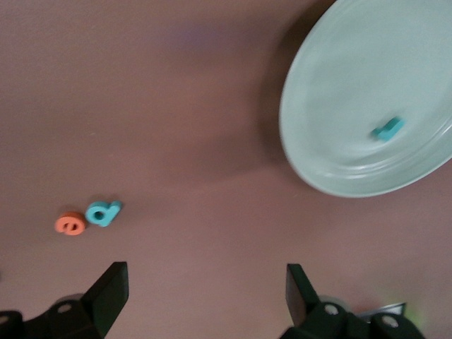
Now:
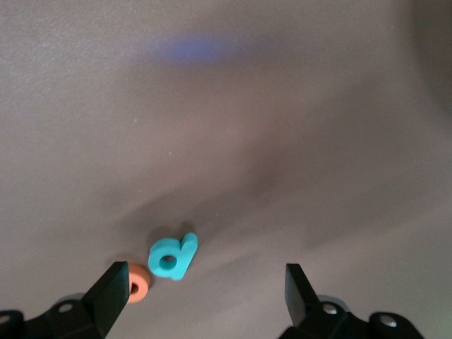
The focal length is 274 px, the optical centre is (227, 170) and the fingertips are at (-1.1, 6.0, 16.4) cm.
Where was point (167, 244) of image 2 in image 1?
[100, 205]
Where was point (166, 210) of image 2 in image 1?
[103, 185]
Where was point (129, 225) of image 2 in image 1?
[78, 189]
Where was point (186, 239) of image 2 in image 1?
[113, 204]
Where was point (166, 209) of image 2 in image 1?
[103, 185]
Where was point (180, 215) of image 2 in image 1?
[112, 189]
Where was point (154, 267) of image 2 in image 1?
[89, 217]
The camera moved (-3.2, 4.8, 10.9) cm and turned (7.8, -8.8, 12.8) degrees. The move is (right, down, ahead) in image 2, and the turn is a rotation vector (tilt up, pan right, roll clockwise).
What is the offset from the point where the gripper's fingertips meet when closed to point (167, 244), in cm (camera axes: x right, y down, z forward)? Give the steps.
Match in image 1: (100, 205)
Lens distortion: small
Without the rotation = (100, 205) rotated by (-7.8, 8.8, -12.8) degrees = (159, 263)
Shift in y = 263 - 244 = 19 px
Pixels from centre = 263 - 170 = 93 px
Depth = (focal length * move down - pixels from centre * move ahead) / shift = (274 * 4.8 - 93 * 10.9) / 19 = (1315.2 - 1013.7) / 19 = 301.5 / 19 = 15.9 cm
Right of the camera = (x - centre x) * depth / focal length = (167 - 227) * 15.9 / 274 = -3.5 cm
Down from the camera = (y - centre y) * depth / focal length = (244 - 170) * 15.9 / 274 = 4.3 cm
From the fingertips = (right, down, depth) - fingertips = (-3.5, 4.3, 15.9) - (-1.1, 6.0, 16.4) = (-2.4, -1.7, -0.5) cm
Is that point where the fingertips would close? maybe
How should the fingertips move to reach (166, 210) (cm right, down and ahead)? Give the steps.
Match in image 1: (103, 185)
Lens distortion: small
Without the rotation = (103, 185) rotated by (-7.8, 8.8, -12.8) degrees = (158, 243)
Shift in y = 243 - 210 = 33 px
Pixels from centre = 243 - 170 = 73 px
Depth = (focal length * move down - pixels from centre * move ahead) / shift = (274 * 4.8 - 73 * 10.9) / 33 = (1315.2 - 795.7) / 33 = 519.5 / 33 = 15.7 cm
Right of the camera = (x - centre x) * depth / focal length = (166 - 227) * 15.7 / 274 = -3.5 cm
Down from the camera = (y - centre y) * depth / focal length = (210 - 170) * 15.7 / 274 = 2.3 cm
From the fingertips = (right, down, depth) - fingertips = (-3.5, 2.3, 15.7) - (-1.1, 6.0, 16.4) = (-2.4, -3.7, -0.7) cm
Is that point where the fingertips would close? no
